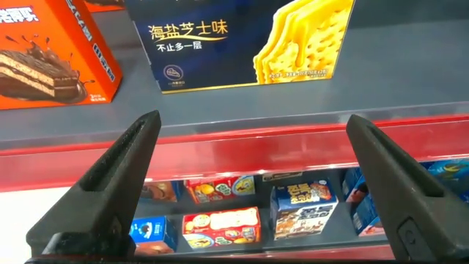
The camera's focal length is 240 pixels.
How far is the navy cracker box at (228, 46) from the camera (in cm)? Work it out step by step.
Actual size ~ 20.0 cm
Edges: (143, 46), (340, 46)
Apparent size = 340 - 143 = 197 px
Depth = focal length * actual size / apparent size = 240 * 20.0 / 197 = 24.4 cm
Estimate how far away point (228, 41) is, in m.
0.239
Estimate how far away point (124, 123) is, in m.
0.254
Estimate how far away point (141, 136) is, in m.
0.101
